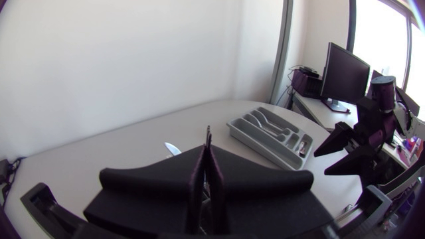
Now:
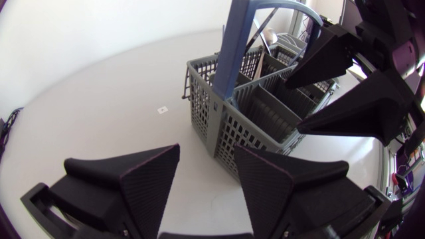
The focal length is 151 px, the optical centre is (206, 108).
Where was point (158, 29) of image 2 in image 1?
[133, 112]
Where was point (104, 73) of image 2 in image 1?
[88, 155]
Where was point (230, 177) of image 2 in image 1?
out of view
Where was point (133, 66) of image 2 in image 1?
[109, 154]
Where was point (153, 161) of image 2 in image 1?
on the gripper
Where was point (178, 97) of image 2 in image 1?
hidden
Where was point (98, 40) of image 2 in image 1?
[83, 121]
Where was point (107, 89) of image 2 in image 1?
[90, 174]
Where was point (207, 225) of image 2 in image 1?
out of view
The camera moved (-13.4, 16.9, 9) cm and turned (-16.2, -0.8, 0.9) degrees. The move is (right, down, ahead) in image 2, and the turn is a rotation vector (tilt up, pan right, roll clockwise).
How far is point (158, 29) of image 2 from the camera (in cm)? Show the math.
Same point in image 1: (133, 112)
Lens distortion: too large to triangulate
Depth by eye ~ 53.5 cm
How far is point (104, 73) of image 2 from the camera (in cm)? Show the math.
Same point in image 1: (88, 155)
Lens distortion: too large to triangulate
Depth by eye ~ 37.7 cm
